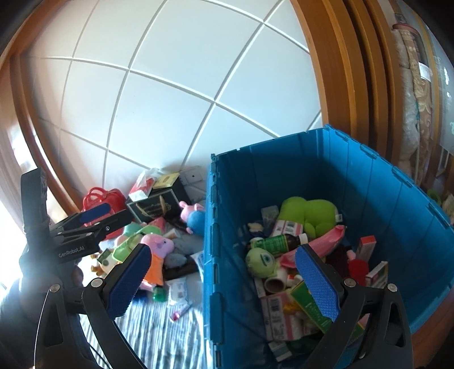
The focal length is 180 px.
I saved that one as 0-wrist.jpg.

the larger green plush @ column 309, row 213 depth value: 49.0 centimetres
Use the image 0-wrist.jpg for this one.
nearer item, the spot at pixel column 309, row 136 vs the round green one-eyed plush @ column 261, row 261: The round green one-eyed plush @ column 261, row 261
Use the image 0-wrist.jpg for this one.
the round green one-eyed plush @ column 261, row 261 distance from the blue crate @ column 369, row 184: 32.3 centimetres
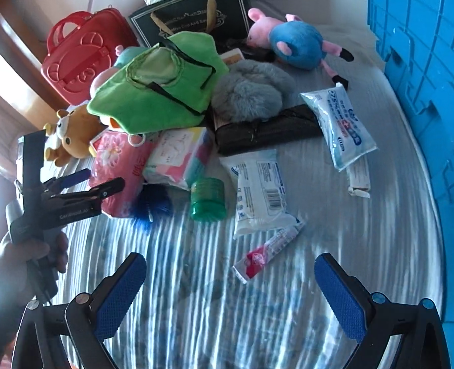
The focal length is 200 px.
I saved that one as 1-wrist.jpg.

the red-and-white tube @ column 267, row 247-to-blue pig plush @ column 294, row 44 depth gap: 5.4 centimetres
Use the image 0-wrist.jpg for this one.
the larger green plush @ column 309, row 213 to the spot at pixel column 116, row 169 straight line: 82.6 centimetres
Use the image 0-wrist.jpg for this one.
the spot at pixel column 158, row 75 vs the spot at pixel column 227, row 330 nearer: The spot at pixel column 227, row 330
